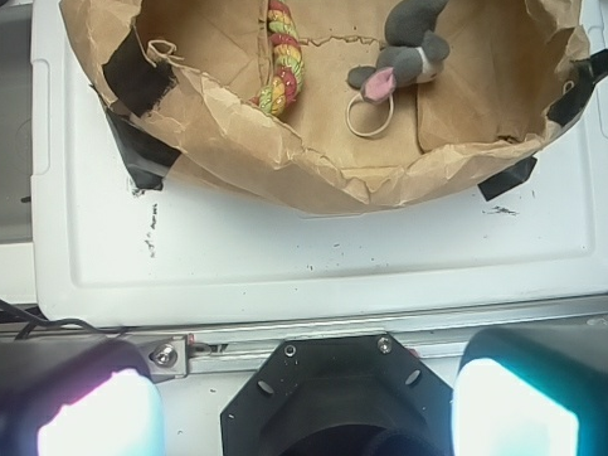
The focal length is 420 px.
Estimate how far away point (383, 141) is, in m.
0.282
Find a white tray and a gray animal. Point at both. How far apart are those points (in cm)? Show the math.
White tray: at (175, 255), depth: about 28.3 cm
Gray animal: at (416, 53), depth: about 24.3 cm
Offset in the image plane: about 19.6 cm
Depth offset = 28.3 - 24.3 = 4.0 cm
Total distance = sqrt(offset in the image plane^2 + depth offset^2) = sqrt(19.6^2 + 4.0^2) = 20.0 cm
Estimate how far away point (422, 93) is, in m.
0.278
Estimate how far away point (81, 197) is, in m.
0.288
